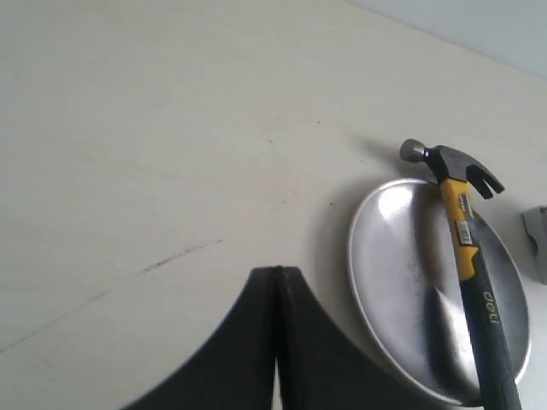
**Checking: how far is the spot at pixel (544, 331) from the spot at pixel (312, 246)?
1) 13.1 cm 2) 26.0 cm 3) 6.6 cm 4) 3.4 cm**
2)

**Estimate the extra distance from the camera to the spot at pixel (544, 331) compared with the spot at pixel (182, 143).
1) 12.5 cm 2) 6.6 cm 3) 3.5 cm**
2)

**In this image, is the spot at pixel (466, 202) over 80 cm away from the camera?
1) Yes 2) No**
2)

